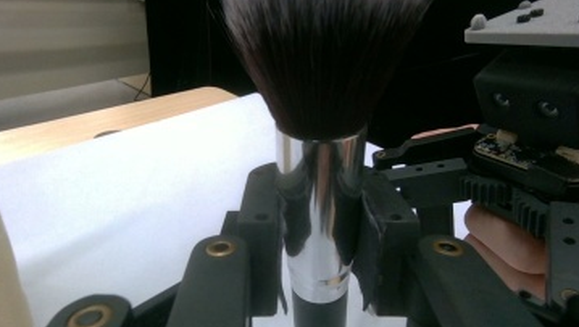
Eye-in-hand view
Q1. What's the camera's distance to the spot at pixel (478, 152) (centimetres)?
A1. 17 cm

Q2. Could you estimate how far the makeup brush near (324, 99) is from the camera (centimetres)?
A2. 7 cm

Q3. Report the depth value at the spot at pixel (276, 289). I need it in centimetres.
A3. 8 cm

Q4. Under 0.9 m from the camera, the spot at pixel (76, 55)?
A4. Nope

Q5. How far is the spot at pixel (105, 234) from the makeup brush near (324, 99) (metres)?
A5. 0.26 m

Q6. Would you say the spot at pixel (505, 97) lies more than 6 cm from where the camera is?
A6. Yep

